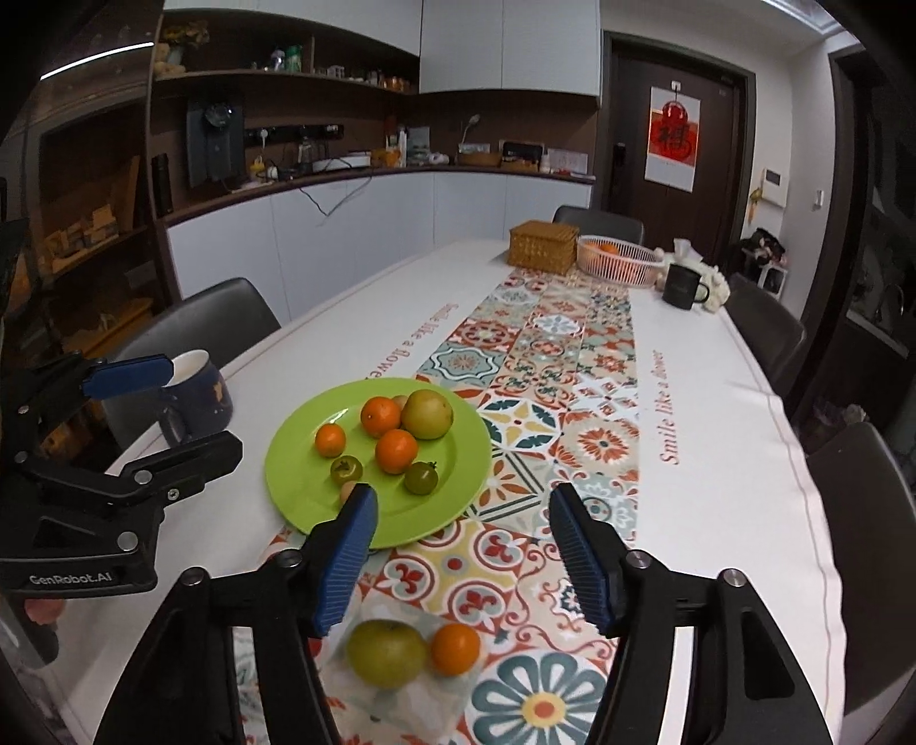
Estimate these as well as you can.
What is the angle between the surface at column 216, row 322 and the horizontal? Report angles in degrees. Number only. 55
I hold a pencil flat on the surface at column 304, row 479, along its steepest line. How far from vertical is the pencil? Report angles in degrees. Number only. 70
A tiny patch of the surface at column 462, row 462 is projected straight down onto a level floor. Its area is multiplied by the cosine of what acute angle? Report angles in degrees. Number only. 20
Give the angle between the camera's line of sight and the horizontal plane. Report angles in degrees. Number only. 34
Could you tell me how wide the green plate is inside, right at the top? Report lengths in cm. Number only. 19
